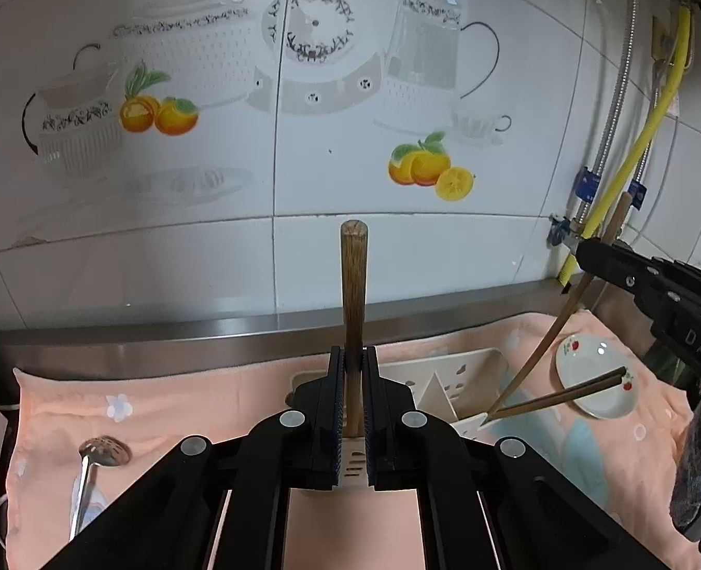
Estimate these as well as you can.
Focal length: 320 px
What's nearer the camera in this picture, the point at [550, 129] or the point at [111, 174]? The point at [111, 174]
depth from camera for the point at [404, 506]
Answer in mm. 272 millimetres
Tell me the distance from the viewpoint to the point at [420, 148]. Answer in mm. 262 millimetres
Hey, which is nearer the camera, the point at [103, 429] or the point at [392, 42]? The point at [392, 42]
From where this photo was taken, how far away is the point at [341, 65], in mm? 200 millimetres
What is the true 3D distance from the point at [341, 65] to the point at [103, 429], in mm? 449 millimetres
